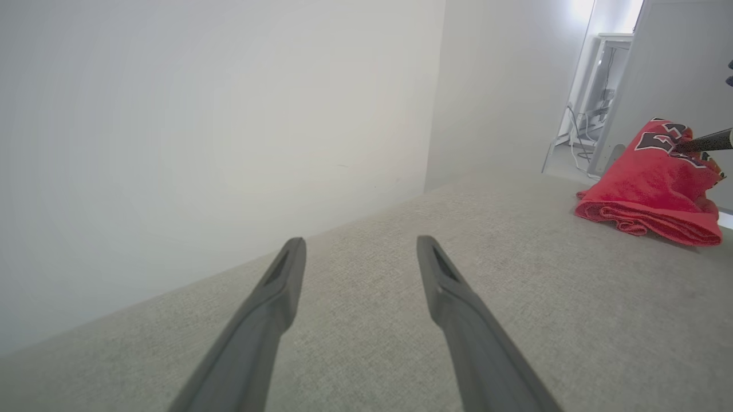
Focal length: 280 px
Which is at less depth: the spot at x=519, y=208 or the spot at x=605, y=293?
the spot at x=605, y=293
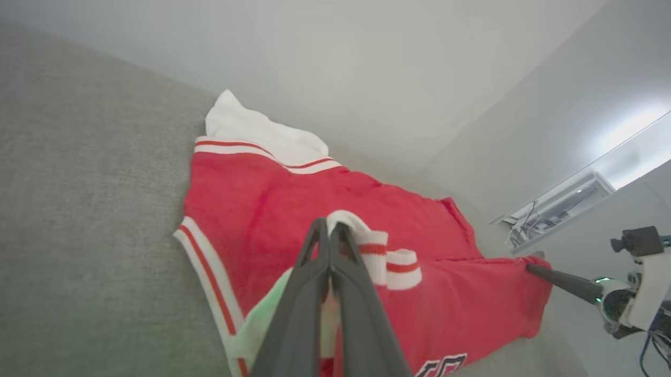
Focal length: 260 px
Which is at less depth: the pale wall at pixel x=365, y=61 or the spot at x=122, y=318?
the spot at x=122, y=318
